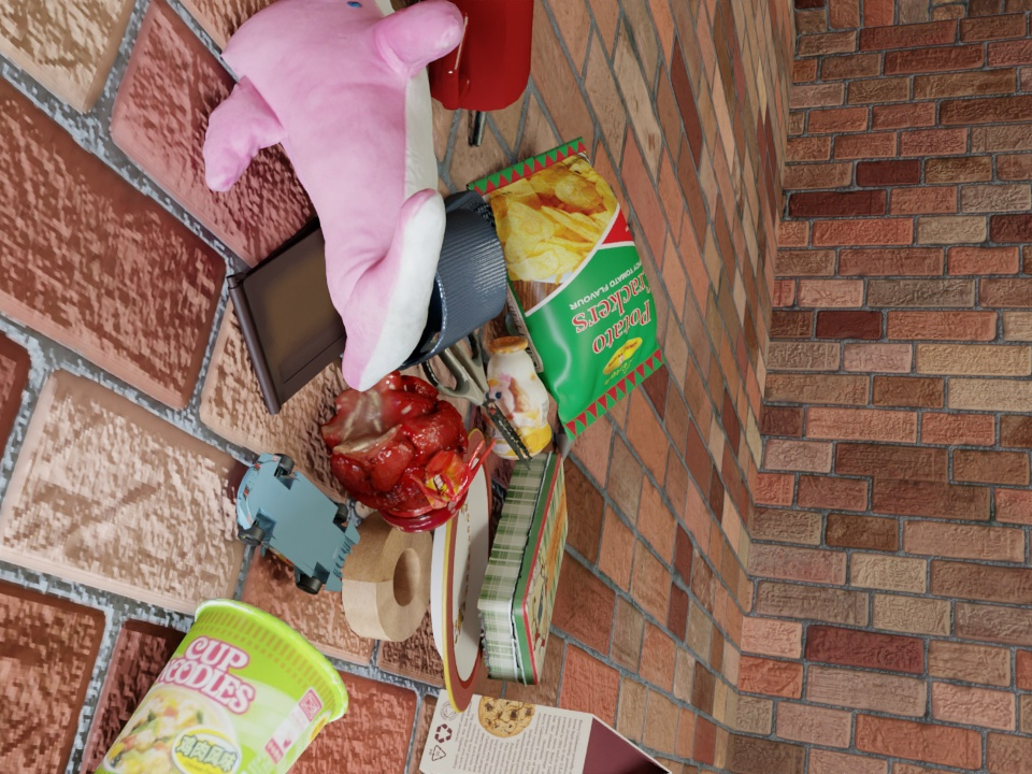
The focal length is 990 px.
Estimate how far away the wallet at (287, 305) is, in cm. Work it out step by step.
Edge pixels: (316, 219), (273, 414)
Real span across the line of sight ≈ 12.7 cm
Span in pixels = √((316 - 273)² + (414 - 219)²) = 200 px
Depth = focal length × real span / span in pixels = 990 × 12.7 / 200 = 62.9 cm
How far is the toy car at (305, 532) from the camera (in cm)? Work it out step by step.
Edge pixels: (239, 483), (346, 560)
Real span across the line of sight ≈ 8.1 cm
Span in pixels = √((346 - 239)² + (560 - 483)²) = 132 px
Depth = focal length × real span / span in pixels = 990 × 8.1 / 132 = 60.8 cm
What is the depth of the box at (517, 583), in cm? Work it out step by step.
Edge pixels: (544, 453), (502, 679)
Real span across the line of sight ≈ 21.6 cm
Span in pixels = √((544 - 502)² + (679 - 453)²) = 230 px
Depth = focal length × real span / span in pixels = 990 × 21.6 / 230 = 93.0 cm
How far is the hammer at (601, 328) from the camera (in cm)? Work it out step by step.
Edge pixels: (556, 185), (618, 400)
Real span across the line of sight ≈ 26.1 cm
Span in pixels = √((618 - 556)² + (400 - 185)²) = 224 px
Depth = focal length × real span / span in pixels = 990 × 26.1 / 224 = 115.4 cm
